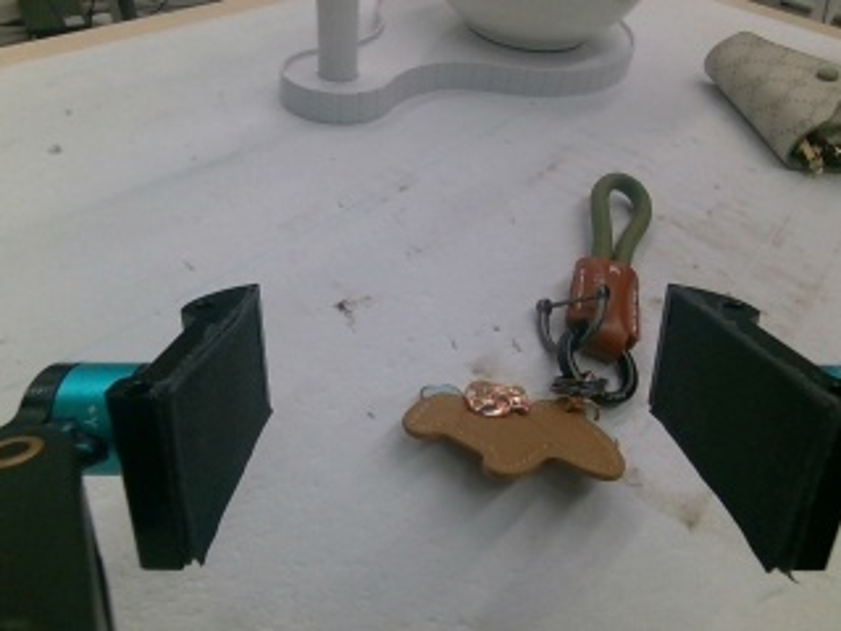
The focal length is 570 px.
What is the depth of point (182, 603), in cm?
12.4
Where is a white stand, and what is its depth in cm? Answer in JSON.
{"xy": [427, 56], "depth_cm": 31.0}
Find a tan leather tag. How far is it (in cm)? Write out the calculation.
Position in the image: (516, 440)
Opposite edges: (407, 432), (612, 443)
Apparent span = sqrt((612 - 407)**2 + (443 - 432)**2) = 205 px
Real span ~ 5.4 cm
Distance from the camera = focal length * real span / apparent span = 570 * 5.4 / 205 = 15.0 cm
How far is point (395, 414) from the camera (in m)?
0.164
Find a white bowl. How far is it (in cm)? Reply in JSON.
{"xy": [555, 30], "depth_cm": 31.0}
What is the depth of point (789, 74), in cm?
30.3
